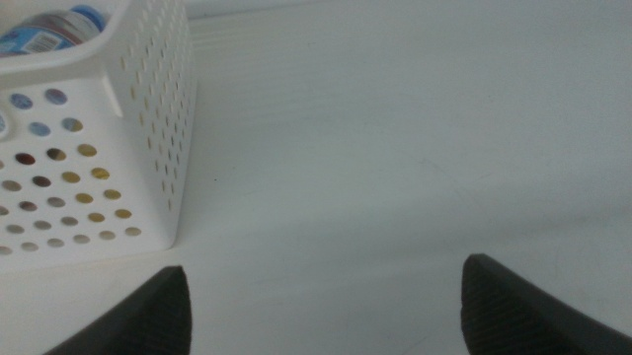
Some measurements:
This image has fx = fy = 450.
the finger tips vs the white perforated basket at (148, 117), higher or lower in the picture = lower
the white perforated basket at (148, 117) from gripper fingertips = 18.3 cm
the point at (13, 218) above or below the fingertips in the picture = above
